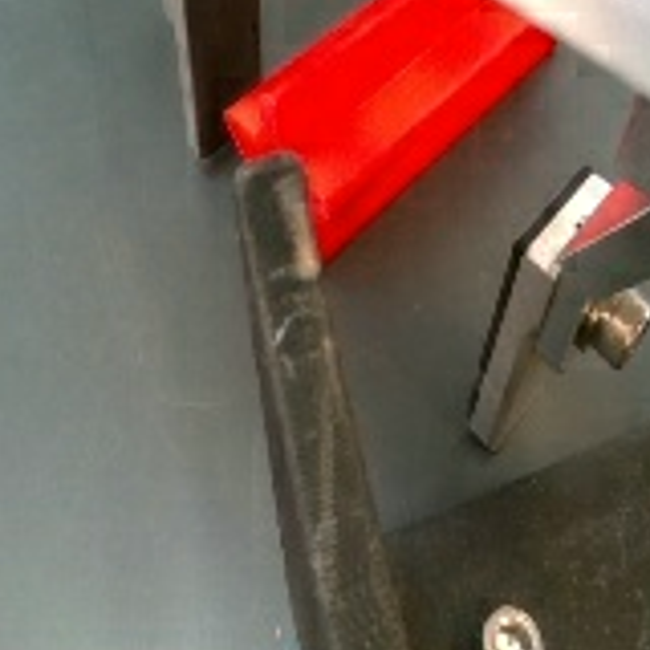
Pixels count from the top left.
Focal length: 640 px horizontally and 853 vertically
How far does the point at (50,416) lie from the point of view of this shot in cm? Roughly is fine.
approximately 14 cm

Tell me if the point at (623,257) is beyond 20 cm from the camera. Answer yes or no.
no

Does the camera see the point at (123,38) from a shorter distance than the point at (249,477)? Answer yes or no.
no

What's the distance from my viewpoint to the point at (107,294) in cm? Roughly is fine.
approximately 15 cm

Checking: how far is the point at (595,570) from my camera right now in cm? Roughly is fine.
approximately 11 cm

Report the depth value at the point at (290,38). Report lengths in cm. Roughly is fine.
approximately 20 cm

